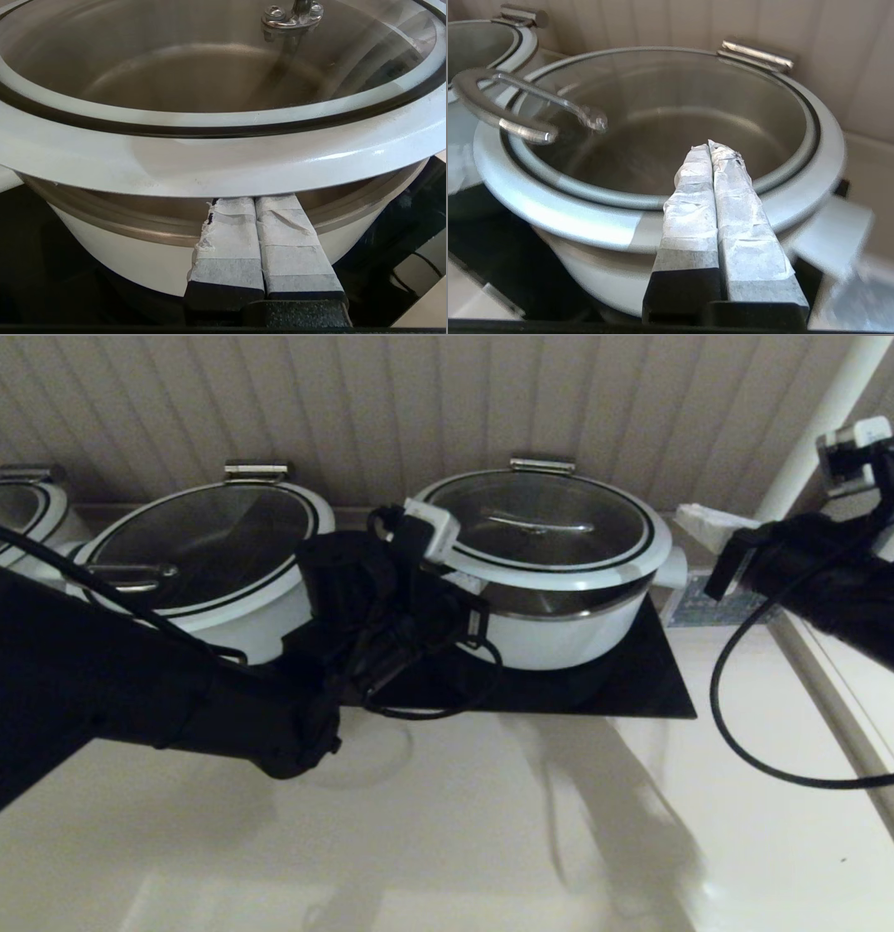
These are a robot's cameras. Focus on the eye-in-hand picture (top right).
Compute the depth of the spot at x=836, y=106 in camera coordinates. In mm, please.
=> 417 mm.
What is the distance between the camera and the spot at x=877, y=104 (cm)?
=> 38.1 cm.
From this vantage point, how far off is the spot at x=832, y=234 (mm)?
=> 232 mm.
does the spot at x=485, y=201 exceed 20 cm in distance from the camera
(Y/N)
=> Y.
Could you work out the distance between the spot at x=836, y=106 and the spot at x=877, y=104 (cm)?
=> 5.2 cm.
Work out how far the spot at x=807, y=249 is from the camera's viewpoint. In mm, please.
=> 233 mm.
